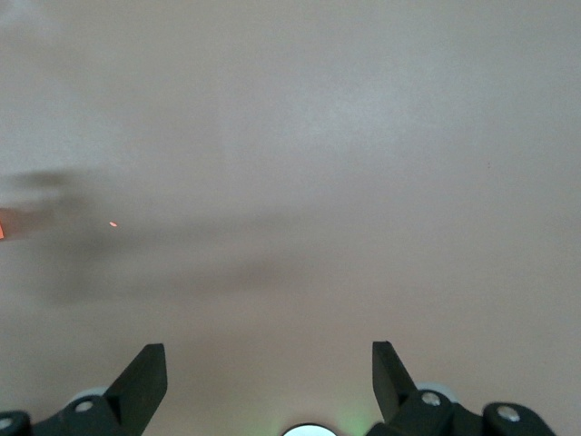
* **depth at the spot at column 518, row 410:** 3.8 inches
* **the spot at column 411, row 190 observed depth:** 25.3 inches
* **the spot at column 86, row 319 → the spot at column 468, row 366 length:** 30.7 inches
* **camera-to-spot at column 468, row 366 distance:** 27.5 inches
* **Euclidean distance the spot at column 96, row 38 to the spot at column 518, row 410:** 30.0 inches
